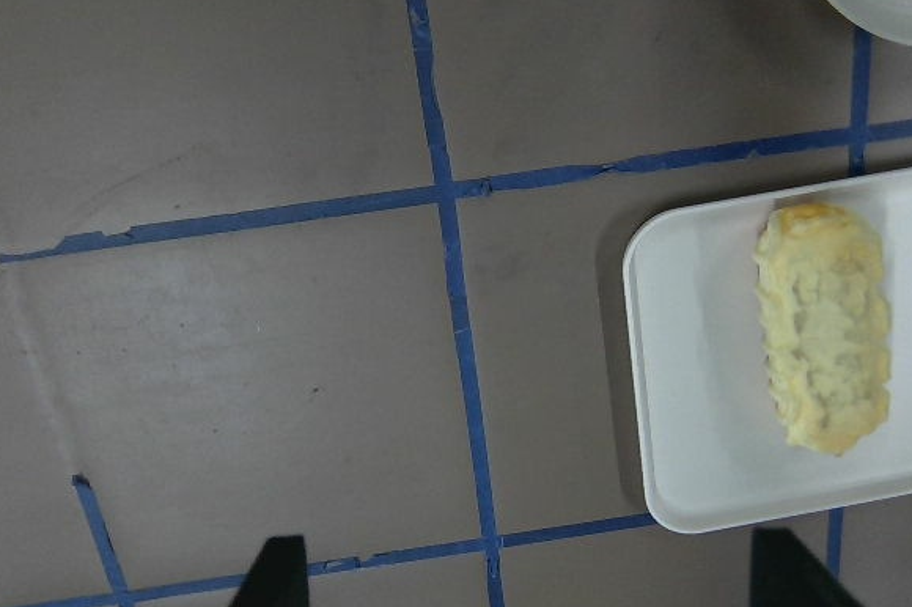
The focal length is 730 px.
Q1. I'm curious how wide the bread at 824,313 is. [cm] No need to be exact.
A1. about 7cm

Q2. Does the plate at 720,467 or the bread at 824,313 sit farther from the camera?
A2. the plate

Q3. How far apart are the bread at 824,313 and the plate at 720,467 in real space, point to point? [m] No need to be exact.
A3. about 0.13m

